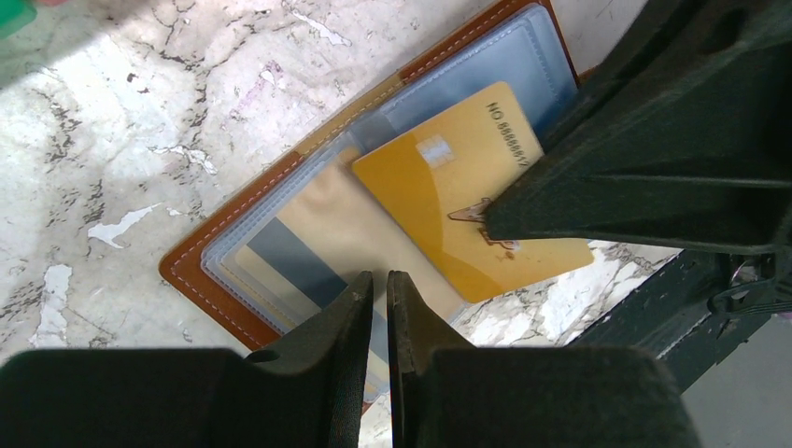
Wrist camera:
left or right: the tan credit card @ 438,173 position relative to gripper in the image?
right
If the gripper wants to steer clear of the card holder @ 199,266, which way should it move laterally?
right
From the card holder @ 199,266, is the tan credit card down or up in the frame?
up
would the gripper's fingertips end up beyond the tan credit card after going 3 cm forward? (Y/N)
Y
